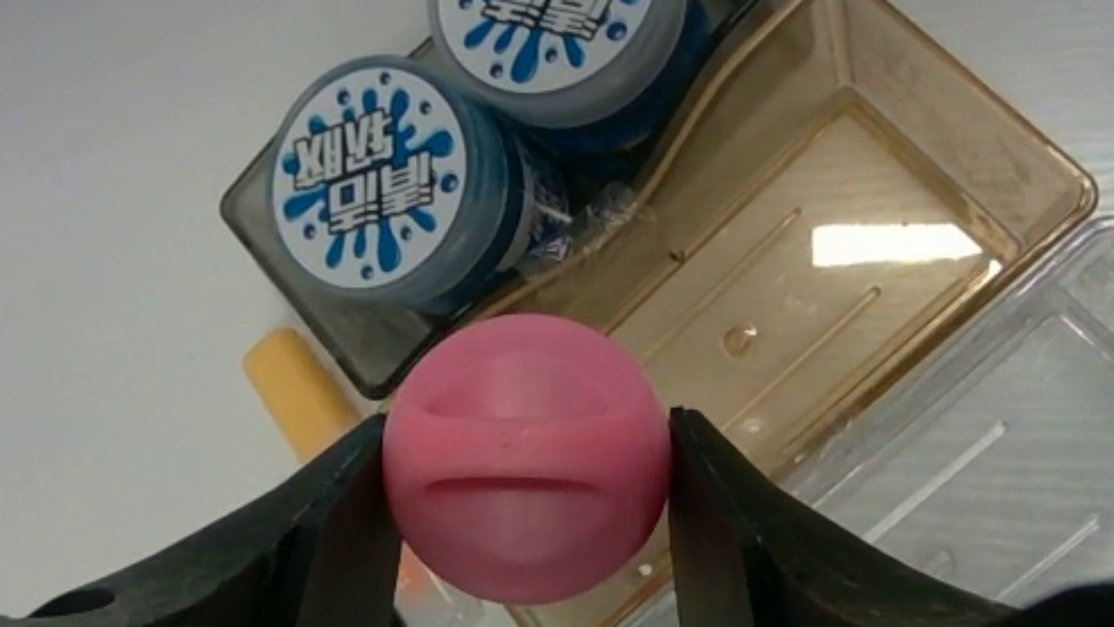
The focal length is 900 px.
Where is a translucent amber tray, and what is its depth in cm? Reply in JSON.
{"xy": [843, 191], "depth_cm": 25.6}
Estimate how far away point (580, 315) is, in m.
0.27
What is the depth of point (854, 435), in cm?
24.7
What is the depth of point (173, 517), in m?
0.33
